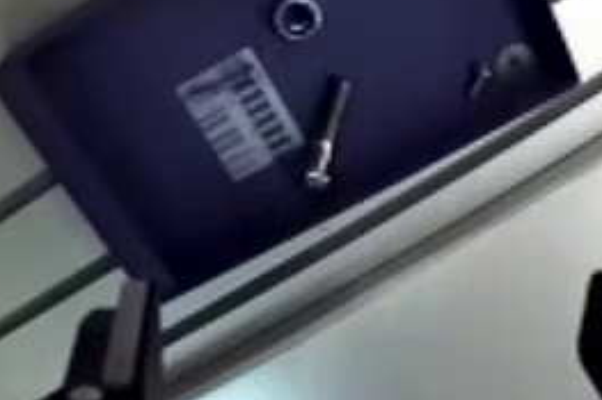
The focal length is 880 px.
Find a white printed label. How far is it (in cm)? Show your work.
Location: (230, 97)
Edges: (212, 68), (270, 164)
Apparent size = √((270 - 212)² + (164 - 68)²) = 112 px
True size ≈ 4.9 cm
Depth = focal length · true size / apparent size = 880 · 4.9 / 112 = 38.5 cm
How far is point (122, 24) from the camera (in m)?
0.35
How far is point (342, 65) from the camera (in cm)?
36.3
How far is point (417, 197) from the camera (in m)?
0.40
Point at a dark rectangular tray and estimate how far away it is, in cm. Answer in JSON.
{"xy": [426, 12], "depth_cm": 35.3}
